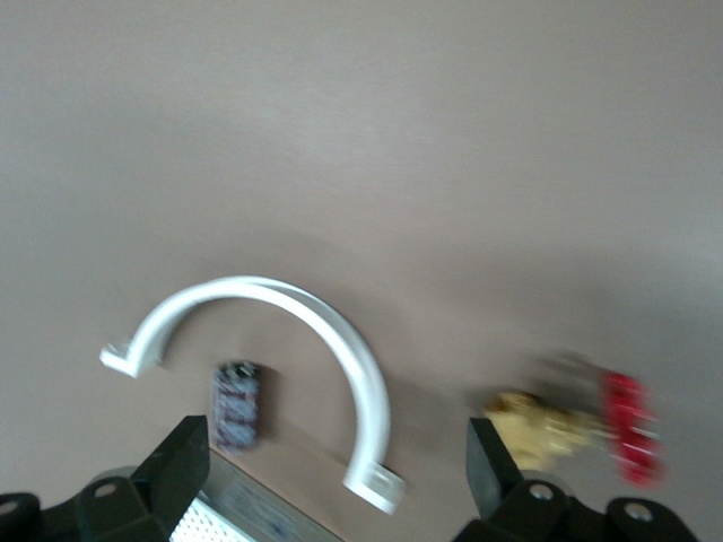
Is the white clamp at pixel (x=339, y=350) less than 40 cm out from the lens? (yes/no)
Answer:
Yes.
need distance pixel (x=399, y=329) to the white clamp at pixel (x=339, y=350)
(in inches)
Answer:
1.5
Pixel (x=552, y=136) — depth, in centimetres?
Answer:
21.6
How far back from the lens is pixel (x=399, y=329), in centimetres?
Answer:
25.0
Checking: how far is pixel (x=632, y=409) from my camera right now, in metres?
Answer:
0.195
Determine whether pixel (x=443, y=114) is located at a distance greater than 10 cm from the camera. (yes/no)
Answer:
Yes.
